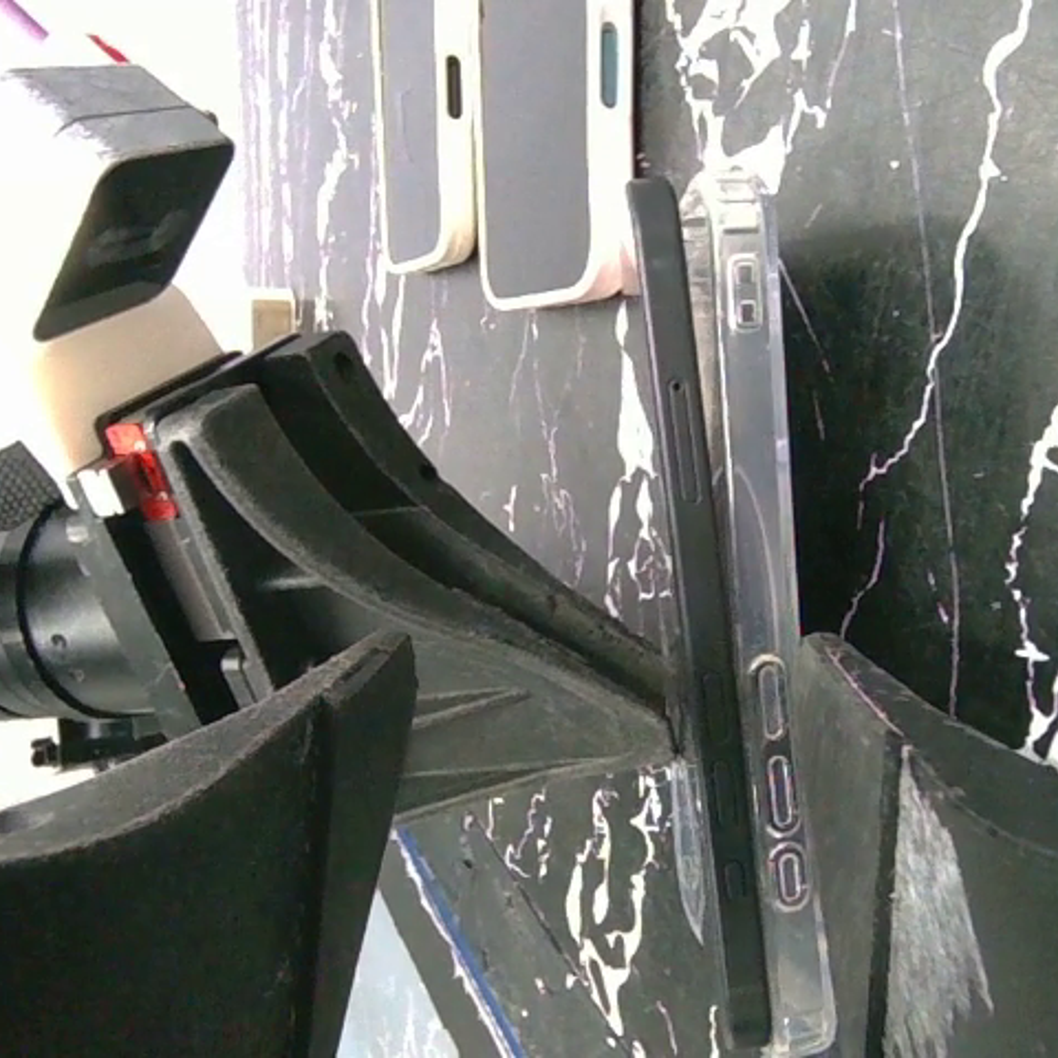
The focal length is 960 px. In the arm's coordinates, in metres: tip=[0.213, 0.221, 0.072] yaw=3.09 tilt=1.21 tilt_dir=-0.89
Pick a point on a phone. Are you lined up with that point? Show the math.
Phone: at (565, 177)
Where the gripper would land if lowered vertically: (875, 615)
Offset right in the picture ~ -0.097 m
Offset up in the picture ~ 0.099 m
Picture right, in the arm's axes = (cos(yaw), sin(yaw)) = (cos(3.09), sin(3.09)) = (-0.999, 0.052)
Picture up, in the arm's axes = (-sin(yaw), cos(yaw)) = (-0.052, -0.999)
Move = offset right * picture right + offset up * picture up = -0.097 * (-0.999, 0.052) + 0.099 * (-0.052, -0.999) = (0.092, -0.104) m
New position = tip + move = (0.213, 0.221) + (0.092, -0.104) = (0.305, 0.117) m
Distance to move = sqrt(0.092**2 + (-0.104)**2) = 0.139 m
Lined up (within 0.02 m)? 0.139 >= 0.02, so no
